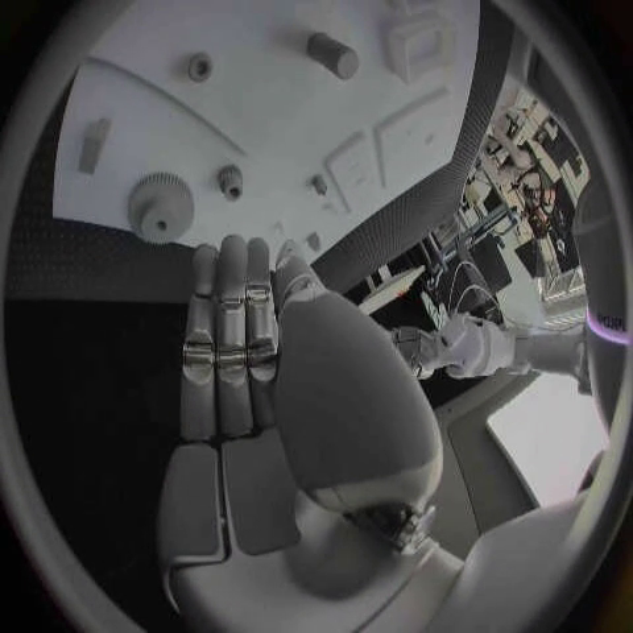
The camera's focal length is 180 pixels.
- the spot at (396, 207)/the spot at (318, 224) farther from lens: spot at (396, 207)
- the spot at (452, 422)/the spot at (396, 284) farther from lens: spot at (452, 422)
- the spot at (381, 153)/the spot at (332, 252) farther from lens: spot at (332, 252)
